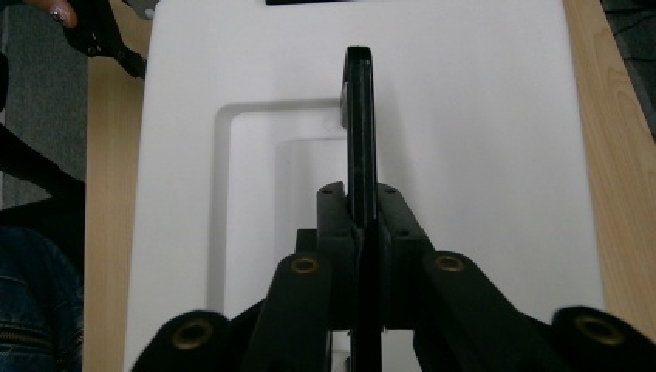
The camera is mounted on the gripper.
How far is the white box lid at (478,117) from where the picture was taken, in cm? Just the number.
12.7

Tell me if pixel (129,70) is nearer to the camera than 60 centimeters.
yes

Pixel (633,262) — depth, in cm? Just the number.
33.2

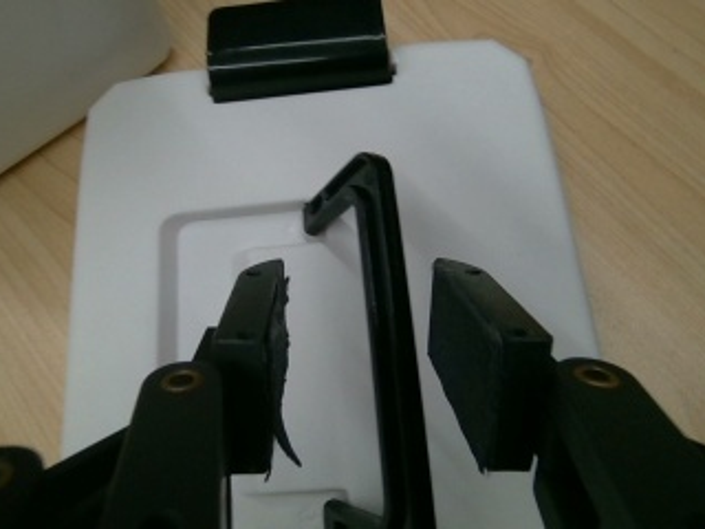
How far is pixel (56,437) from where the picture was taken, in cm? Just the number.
17.5

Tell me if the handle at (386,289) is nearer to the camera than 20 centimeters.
yes

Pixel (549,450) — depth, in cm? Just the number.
7.2

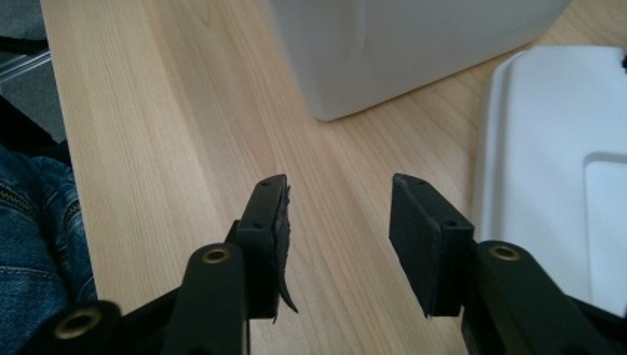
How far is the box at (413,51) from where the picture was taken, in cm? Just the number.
15.9

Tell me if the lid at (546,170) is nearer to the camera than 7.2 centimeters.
no

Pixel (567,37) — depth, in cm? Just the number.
19.8

